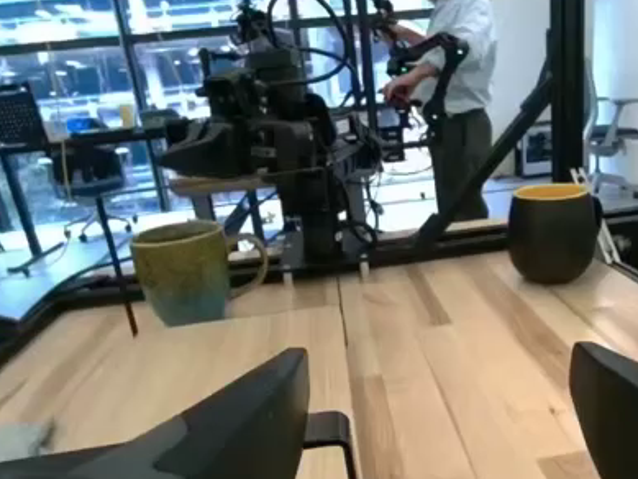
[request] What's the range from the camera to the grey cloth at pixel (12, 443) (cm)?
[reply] 40.5 centimetres.
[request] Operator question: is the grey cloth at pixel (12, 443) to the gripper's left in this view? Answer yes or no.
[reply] Yes.
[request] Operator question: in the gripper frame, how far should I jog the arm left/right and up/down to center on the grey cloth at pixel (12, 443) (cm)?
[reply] Left by 30.0 centimetres / down by 20.4 centimetres.
